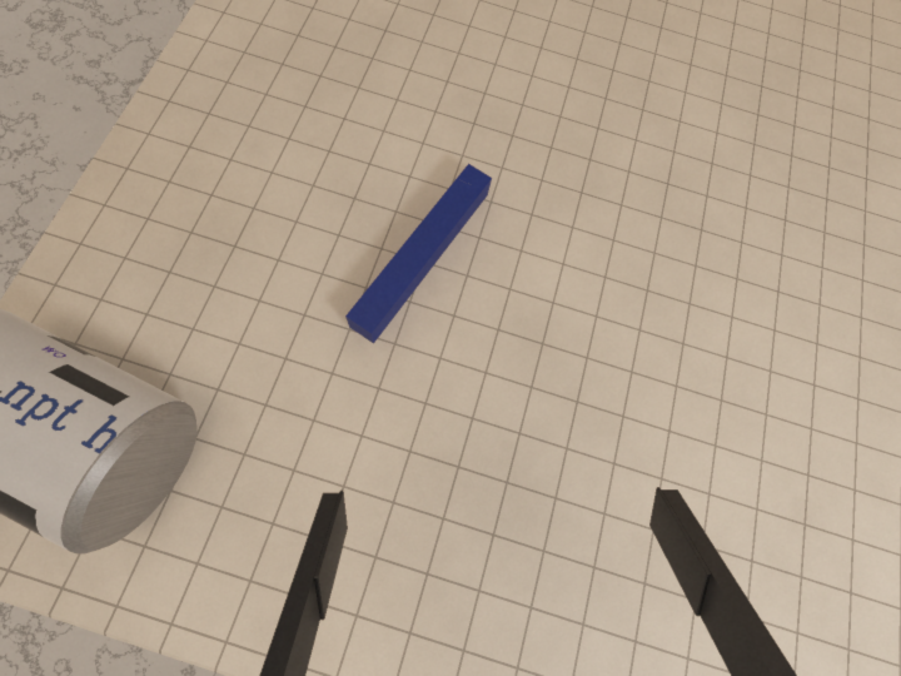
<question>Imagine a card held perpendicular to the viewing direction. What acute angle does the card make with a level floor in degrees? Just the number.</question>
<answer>18</answer>
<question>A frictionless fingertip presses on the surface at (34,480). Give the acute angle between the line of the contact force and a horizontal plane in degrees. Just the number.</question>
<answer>71</answer>
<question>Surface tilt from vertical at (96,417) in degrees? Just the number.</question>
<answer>62</answer>
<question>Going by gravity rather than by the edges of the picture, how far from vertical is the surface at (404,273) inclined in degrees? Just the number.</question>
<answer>90</answer>
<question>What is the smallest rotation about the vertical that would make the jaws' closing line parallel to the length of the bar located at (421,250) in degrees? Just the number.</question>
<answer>56</answer>
